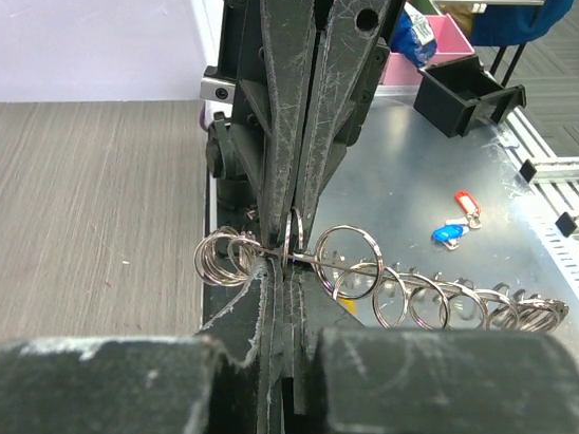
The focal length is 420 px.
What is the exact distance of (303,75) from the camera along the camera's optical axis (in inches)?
5.20

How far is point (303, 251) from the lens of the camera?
131mm

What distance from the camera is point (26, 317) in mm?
464

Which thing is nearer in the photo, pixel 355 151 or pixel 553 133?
pixel 355 151

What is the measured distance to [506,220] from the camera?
0.596 m

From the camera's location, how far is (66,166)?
623mm

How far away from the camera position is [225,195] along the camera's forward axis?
0.553m

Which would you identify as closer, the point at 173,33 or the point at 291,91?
the point at 291,91

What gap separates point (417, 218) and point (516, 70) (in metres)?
2.355

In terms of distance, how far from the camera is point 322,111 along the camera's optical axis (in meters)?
0.132

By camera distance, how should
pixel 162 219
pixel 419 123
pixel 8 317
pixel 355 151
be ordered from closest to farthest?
pixel 8 317
pixel 162 219
pixel 355 151
pixel 419 123

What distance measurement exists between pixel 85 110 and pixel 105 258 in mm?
330

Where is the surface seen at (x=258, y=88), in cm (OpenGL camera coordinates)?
(-1.2, 5.1, -16.5)

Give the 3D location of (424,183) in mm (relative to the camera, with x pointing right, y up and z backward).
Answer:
(208, 52, -637)

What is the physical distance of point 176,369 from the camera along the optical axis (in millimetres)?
34

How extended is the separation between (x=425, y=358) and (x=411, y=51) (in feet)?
2.638

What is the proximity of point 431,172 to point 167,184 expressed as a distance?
40.7 cm

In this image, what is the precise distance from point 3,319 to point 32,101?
0.443 m

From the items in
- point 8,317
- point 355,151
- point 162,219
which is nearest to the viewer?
point 8,317

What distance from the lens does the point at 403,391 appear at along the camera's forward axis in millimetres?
33

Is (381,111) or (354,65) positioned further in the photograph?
(381,111)

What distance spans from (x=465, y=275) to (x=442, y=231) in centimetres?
6.6

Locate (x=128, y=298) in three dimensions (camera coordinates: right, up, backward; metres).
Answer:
(-0.189, -0.095, -0.487)
